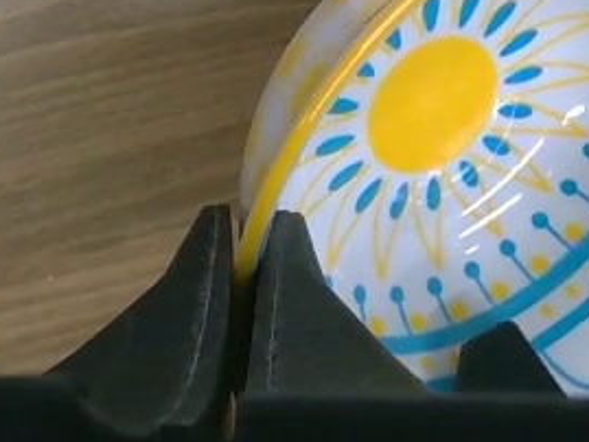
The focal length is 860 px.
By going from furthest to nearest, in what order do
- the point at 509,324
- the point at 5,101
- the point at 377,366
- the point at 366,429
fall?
the point at 5,101, the point at 509,324, the point at 377,366, the point at 366,429

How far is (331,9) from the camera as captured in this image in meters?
0.132

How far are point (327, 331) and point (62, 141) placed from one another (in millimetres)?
168

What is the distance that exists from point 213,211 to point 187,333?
0.054 meters

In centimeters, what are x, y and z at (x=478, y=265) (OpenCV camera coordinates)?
(4.1, 1.0, 19.2)

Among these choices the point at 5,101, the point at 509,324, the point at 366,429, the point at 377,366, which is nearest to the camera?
the point at 366,429

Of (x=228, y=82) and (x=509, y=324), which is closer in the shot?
(x=509, y=324)

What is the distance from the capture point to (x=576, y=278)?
0.191m

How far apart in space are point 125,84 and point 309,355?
16.3cm

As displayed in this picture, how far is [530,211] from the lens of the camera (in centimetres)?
19.1

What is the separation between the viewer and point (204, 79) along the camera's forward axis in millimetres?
235

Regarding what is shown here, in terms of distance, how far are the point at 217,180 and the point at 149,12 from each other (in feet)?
0.189

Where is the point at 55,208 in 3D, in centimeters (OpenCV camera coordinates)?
(-7.1, -0.4, 25.6)

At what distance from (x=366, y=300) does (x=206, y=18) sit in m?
0.090

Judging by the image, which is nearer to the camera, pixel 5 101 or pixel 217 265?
pixel 217 265

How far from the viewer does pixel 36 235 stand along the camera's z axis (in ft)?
0.855

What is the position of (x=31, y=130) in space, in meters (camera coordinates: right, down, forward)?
(-0.074, -0.026, 0.238)

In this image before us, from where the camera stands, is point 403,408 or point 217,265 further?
point 217,265

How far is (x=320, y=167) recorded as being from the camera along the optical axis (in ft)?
0.551

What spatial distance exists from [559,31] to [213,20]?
94 mm

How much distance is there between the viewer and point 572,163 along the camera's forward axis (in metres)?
0.188

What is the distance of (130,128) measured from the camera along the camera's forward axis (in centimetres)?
24.2

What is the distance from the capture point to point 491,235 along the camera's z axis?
0.192m
